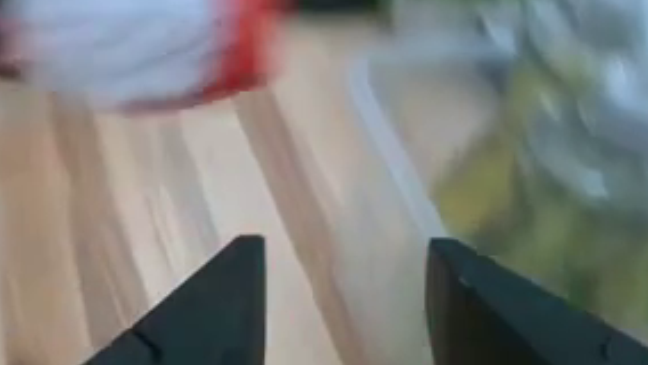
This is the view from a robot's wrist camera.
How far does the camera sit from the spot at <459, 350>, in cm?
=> 9.3cm.
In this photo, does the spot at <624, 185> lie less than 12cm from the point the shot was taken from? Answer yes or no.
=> No.
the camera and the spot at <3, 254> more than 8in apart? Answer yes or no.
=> Yes.
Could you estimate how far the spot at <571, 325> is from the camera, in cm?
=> 7.9cm.
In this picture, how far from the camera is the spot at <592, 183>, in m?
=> 0.270m.
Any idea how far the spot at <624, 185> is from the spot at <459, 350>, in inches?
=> 7.9in.
